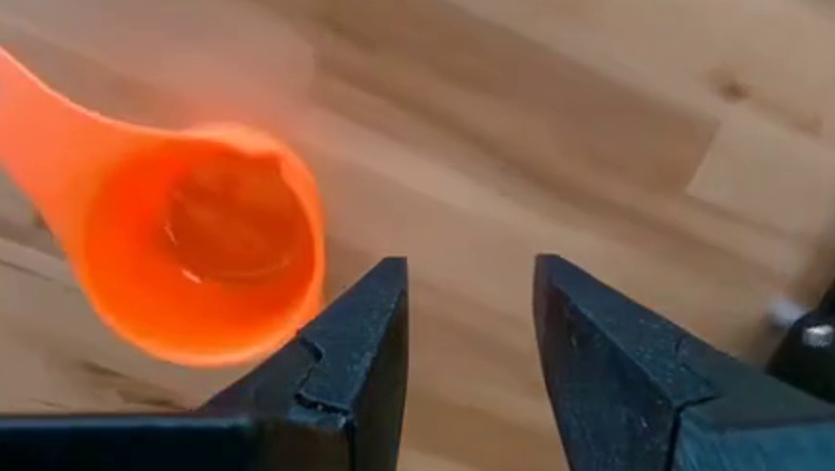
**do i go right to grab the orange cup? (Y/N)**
N

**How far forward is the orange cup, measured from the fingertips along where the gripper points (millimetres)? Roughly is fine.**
Approx. 147 mm.

